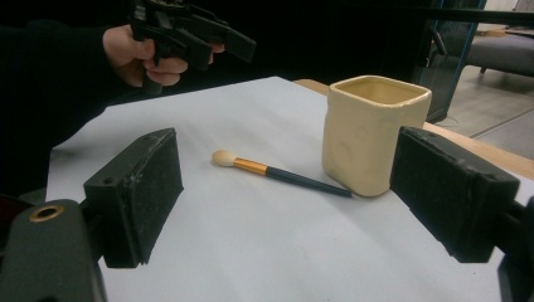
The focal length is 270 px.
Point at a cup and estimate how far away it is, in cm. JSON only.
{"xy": [369, 116], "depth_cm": 25.3}
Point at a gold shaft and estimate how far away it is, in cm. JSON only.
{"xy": [243, 164], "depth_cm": 34.7}
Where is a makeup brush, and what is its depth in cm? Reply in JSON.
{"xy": [224, 159], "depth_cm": 35.3}
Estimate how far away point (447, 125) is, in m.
2.027
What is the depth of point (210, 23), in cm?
31.0
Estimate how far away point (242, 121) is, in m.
0.484
